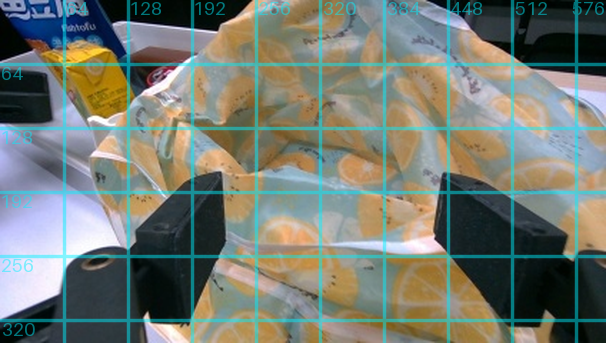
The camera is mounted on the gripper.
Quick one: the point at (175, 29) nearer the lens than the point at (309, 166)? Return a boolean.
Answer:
false
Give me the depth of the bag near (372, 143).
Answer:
10.2 inches
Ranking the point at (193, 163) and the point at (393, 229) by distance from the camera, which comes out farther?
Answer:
the point at (193, 163)
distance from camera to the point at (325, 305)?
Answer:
6.0 inches
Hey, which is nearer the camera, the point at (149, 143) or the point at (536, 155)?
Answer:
the point at (536, 155)
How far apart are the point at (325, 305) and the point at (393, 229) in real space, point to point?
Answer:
2.0 inches
